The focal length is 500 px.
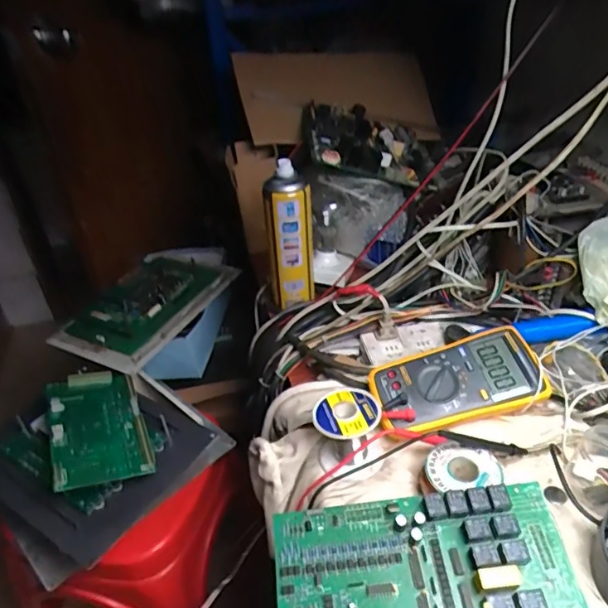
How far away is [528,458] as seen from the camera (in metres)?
0.493

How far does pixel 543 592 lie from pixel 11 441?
67.8 centimetres

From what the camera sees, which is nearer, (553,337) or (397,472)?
(397,472)

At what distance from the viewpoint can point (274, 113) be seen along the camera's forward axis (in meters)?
0.926

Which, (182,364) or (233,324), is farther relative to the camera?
(233,324)

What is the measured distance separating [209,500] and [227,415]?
23.9 cm

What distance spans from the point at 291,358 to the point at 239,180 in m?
0.384

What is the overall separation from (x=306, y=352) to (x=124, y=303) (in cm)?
39.1

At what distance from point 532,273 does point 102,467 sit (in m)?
0.599

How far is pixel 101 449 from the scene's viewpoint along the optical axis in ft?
2.115

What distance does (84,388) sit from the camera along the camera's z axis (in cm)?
73.7

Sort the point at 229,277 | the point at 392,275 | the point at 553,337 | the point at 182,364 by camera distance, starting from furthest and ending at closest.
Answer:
the point at 229,277 > the point at 182,364 > the point at 392,275 > the point at 553,337

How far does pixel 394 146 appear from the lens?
0.834 metres

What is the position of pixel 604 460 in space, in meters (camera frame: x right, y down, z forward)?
(0.291, 0.152, 0.488)

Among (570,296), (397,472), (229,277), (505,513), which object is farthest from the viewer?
(229,277)

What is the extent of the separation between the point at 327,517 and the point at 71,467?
35.7cm

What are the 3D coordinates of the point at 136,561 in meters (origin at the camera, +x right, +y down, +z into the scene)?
(-0.218, 0.335, 0.655)

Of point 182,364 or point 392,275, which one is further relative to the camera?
point 182,364

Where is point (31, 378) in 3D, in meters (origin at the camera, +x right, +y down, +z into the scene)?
(-0.785, 0.213, 1.447)

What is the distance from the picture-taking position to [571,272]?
64.8 cm

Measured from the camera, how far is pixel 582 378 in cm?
55.7

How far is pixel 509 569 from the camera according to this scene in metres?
0.371

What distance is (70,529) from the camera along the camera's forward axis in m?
0.625
